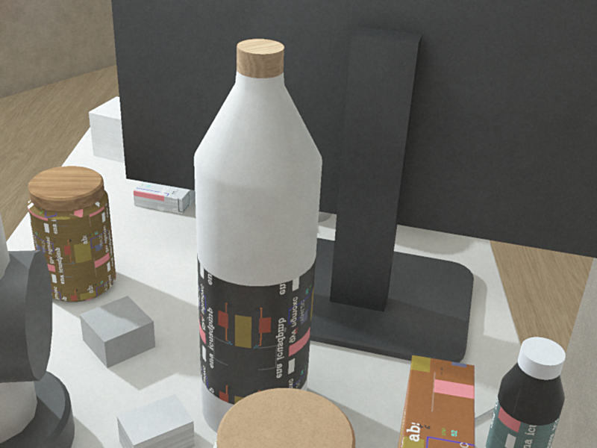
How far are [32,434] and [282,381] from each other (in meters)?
0.19

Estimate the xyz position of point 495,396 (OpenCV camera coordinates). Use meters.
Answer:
(0.173, 0.151, 0.664)

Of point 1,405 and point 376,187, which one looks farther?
point 376,187

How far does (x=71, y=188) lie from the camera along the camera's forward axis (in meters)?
0.71

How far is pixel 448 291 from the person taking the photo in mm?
779

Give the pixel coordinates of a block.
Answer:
(117, 331)

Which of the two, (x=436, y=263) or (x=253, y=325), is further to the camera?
(x=436, y=263)

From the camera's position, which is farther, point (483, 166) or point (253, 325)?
point (483, 166)

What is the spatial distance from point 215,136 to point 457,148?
0.26 m

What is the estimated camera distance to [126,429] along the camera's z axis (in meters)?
0.57

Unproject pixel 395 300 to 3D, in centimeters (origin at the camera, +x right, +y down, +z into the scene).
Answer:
(9.7, 7.7, 76.2)

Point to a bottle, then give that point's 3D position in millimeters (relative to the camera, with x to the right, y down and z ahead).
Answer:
[529,398], at (162, 122, 531)

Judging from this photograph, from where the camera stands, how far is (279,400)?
47.0 cm

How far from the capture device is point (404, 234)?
35.08 inches

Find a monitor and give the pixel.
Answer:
(389, 137)

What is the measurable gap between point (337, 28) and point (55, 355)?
383 millimetres

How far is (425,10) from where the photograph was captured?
61.9 cm

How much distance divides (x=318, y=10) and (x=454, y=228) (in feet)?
0.77

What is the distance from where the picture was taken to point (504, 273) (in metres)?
2.53

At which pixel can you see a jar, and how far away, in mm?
(73, 231), 706 mm

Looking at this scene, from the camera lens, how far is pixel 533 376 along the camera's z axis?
0.53m
